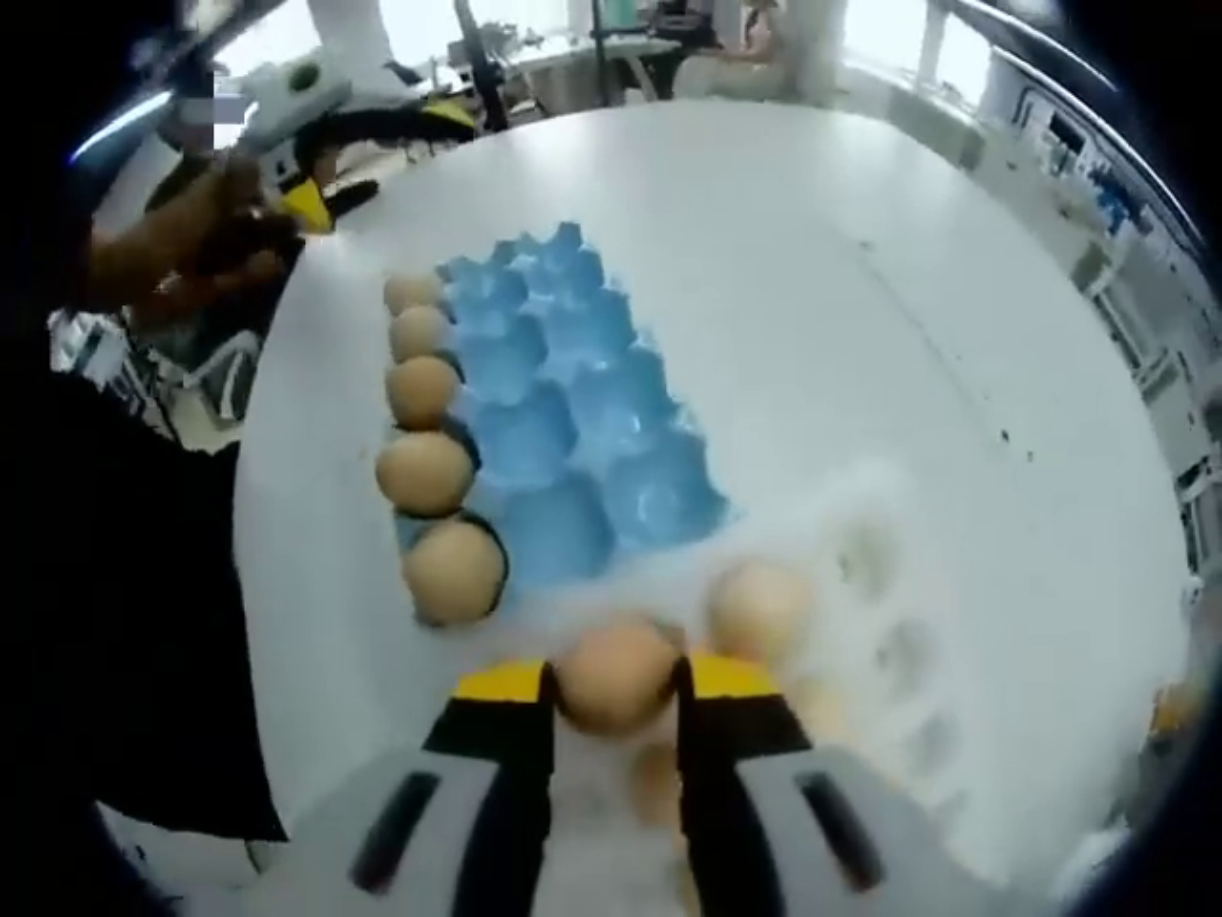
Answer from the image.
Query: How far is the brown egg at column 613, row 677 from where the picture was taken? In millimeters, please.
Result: 99
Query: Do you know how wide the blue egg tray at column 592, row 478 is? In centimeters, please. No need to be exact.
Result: 10
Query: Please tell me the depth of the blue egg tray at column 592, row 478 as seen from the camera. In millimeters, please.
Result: 165
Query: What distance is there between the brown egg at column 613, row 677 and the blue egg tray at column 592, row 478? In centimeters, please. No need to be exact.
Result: 9
